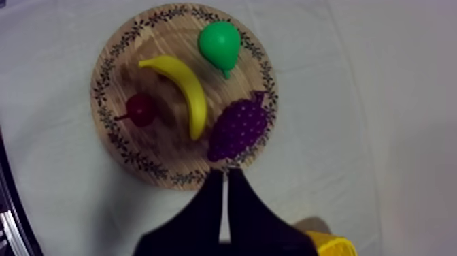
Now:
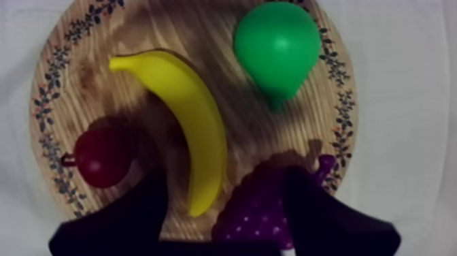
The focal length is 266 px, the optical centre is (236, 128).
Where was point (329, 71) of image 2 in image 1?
[251, 53]
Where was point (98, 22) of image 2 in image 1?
[128, 45]
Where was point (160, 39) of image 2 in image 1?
[161, 51]
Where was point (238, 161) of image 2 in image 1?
[213, 108]
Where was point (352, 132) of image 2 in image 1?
[274, 83]
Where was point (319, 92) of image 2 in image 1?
[248, 65]
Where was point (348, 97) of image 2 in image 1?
[266, 64]
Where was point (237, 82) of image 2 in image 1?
[204, 67]
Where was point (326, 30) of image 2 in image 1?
[245, 33]
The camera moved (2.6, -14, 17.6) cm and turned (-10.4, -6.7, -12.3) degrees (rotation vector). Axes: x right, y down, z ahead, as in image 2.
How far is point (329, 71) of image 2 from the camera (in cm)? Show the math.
In image 1: (251, 53)
Lens distortion: too large to triangulate
Depth ≈ 22.9 cm
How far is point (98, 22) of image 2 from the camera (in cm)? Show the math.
In image 1: (128, 45)
Lens distortion: too large to triangulate
Depth ≈ 18.4 cm
